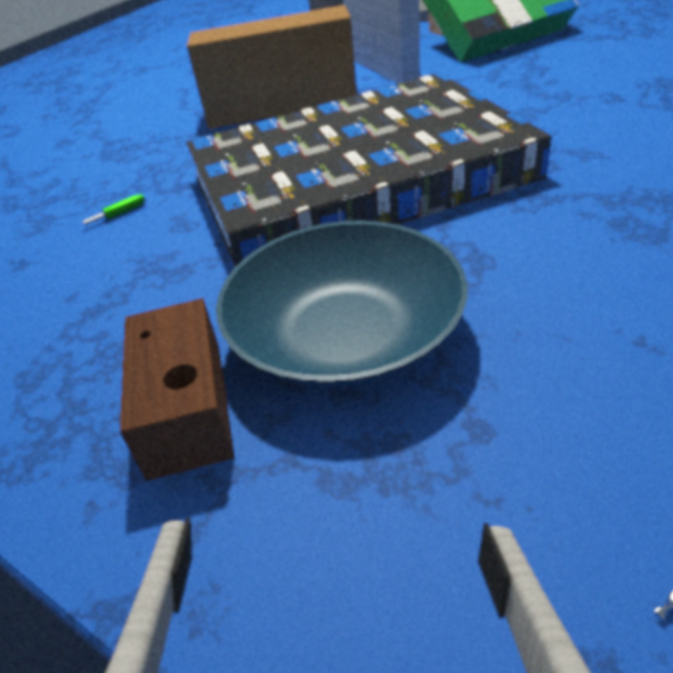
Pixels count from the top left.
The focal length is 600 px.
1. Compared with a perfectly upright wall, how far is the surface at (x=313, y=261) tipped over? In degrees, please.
45
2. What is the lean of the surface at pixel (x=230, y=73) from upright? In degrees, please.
0
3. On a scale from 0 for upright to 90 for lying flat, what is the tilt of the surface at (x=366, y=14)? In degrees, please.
0
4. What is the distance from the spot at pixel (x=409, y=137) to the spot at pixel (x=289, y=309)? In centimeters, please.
17.7
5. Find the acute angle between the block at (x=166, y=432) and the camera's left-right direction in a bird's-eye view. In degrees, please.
76
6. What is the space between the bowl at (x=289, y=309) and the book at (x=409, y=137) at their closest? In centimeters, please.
1.9
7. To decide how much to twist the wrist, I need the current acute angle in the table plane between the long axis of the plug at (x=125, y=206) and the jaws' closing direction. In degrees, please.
35
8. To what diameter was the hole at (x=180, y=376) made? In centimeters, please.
1.6
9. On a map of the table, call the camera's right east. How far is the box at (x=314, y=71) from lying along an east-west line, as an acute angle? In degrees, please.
6
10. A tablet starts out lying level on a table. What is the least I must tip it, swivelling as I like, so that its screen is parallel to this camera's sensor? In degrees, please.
48
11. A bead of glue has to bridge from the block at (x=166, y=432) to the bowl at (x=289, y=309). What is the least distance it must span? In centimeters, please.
0.4
